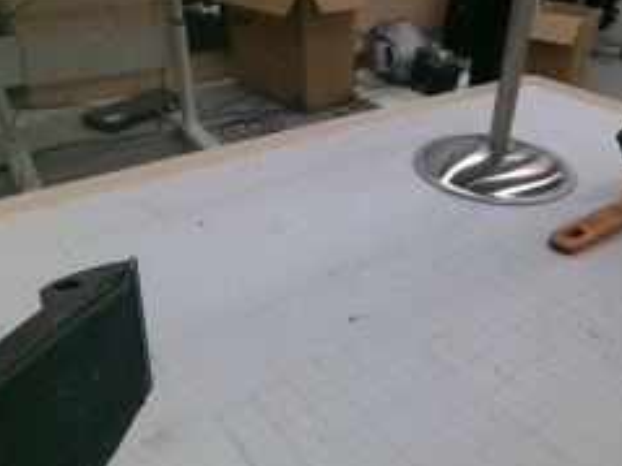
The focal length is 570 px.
more distant of point x=279, y=329 / point x=37, y=45: point x=37, y=45
distance from camera to point x=277, y=389 (inches): 11.7
measured depth of point x=92, y=386 (inches): 2.9
